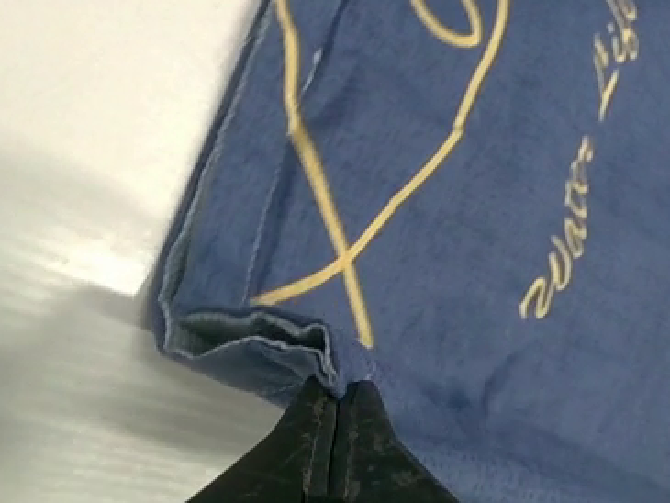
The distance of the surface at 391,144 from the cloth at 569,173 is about 9.9 cm.
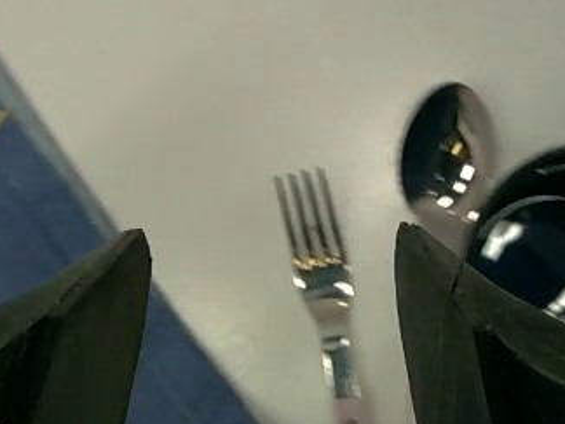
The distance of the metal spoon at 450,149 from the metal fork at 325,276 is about 8.0 cm.
